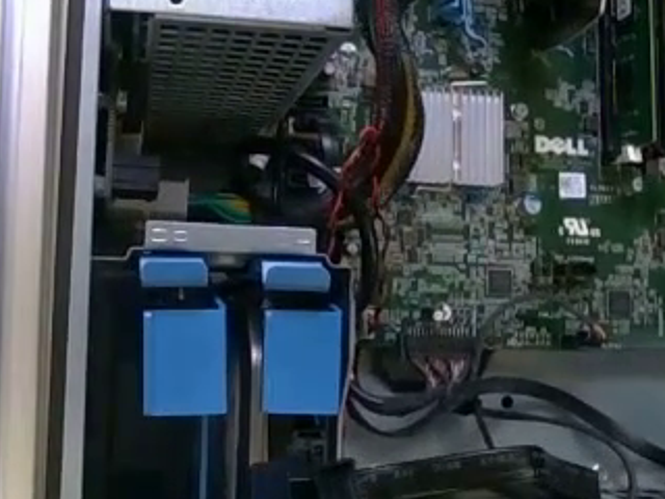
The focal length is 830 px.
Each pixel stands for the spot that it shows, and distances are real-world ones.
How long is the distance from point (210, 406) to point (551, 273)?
221 mm

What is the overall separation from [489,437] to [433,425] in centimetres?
2.4

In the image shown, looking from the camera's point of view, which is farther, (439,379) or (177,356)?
(439,379)

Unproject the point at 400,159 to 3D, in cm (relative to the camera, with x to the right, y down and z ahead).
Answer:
(2.3, -3.2, 30.0)

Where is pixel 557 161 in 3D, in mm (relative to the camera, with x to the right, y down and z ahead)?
(101, -40, 387)

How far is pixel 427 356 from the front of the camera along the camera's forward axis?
0.358m

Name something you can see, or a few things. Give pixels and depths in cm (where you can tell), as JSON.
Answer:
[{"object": "slot rails", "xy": [229, 240], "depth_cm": 20.7}, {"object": "flat black disk wire", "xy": [485, 466]}]

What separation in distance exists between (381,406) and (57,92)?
7.79 inches

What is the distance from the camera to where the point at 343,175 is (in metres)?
0.278

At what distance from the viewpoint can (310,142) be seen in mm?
341

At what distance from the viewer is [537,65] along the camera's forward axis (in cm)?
38.8

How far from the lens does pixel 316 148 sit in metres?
0.336

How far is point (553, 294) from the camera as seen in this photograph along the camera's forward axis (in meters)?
0.381

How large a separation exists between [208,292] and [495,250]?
7.66 inches

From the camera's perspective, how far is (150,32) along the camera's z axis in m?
0.210

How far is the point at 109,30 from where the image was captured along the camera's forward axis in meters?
0.209

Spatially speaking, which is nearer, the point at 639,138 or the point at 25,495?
the point at 25,495

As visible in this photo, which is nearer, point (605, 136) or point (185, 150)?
point (185, 150)
